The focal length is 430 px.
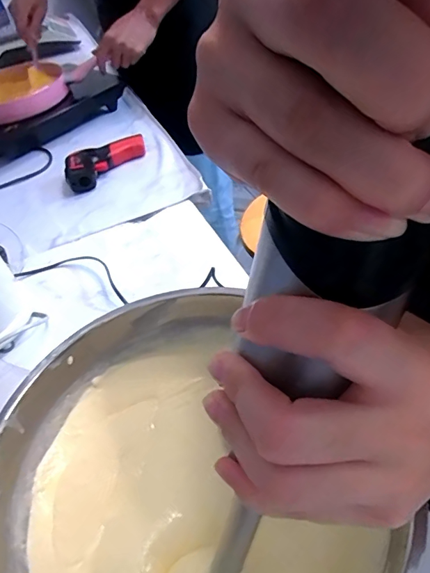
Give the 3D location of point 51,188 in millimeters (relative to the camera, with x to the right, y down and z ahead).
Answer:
(-321, -191, 837)

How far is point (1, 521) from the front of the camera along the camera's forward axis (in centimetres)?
30.7

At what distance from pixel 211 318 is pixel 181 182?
417 millimetres

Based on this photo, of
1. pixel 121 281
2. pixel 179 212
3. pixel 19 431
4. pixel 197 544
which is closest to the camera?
pixel 197 544

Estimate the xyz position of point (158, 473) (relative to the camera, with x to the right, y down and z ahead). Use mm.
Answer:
(-46, 156, 355)

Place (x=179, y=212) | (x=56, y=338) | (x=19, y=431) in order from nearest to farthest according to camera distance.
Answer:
1. (x=19, y=431)
2. (x=56, y=338)
3. (x=179, y=212)

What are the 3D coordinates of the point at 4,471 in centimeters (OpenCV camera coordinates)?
(-16.1, 14.1, 32.8)

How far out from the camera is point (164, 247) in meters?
0.67

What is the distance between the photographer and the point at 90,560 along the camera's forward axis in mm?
307

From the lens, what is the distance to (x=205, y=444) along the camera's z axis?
0.37 m

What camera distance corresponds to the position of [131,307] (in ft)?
1.34

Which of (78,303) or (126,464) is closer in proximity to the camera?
(126,464)

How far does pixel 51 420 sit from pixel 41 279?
0.31 m

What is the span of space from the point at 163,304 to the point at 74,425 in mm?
135

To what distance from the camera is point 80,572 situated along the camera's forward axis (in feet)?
0.98

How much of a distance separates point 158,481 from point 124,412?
0.239ft

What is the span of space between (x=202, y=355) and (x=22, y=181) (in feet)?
2.11

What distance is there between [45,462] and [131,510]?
8.9 cm

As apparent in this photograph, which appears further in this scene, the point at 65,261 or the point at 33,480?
the point at 65,261

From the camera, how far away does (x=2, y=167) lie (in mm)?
921

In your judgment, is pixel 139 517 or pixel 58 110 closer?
pixel 139 517

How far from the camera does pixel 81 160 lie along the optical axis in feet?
2.62

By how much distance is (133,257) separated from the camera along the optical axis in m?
0.66
